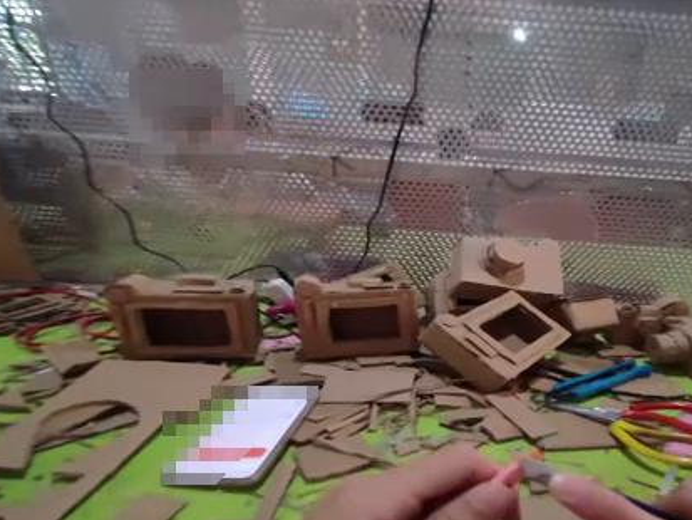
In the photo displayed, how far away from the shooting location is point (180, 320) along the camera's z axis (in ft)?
3.394

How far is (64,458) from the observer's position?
1.570ft

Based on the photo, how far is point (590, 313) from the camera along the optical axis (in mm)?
630

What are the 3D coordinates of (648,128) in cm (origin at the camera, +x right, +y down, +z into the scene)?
(395.2, -229.1, 683.8)

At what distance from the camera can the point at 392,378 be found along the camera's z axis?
1.855ft

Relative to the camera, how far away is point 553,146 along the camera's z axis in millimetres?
7497

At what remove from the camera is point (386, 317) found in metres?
0.640

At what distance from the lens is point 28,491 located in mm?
438

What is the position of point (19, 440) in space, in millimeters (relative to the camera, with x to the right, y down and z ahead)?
(-269, 208, 503)

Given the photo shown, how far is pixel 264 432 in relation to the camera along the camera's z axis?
1.546 ft

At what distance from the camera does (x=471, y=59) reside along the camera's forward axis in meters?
7.439

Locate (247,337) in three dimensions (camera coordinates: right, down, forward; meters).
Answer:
(-0.106, 0.119, 0.638)
